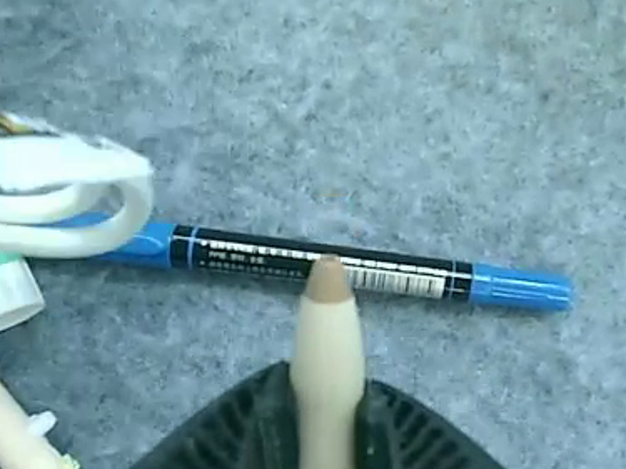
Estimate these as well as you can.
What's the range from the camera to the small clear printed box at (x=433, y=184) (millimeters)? small clear printed box not visible
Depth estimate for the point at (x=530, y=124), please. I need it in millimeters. 196 millimeters
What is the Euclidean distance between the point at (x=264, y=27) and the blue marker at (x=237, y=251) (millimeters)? 62 millimeters
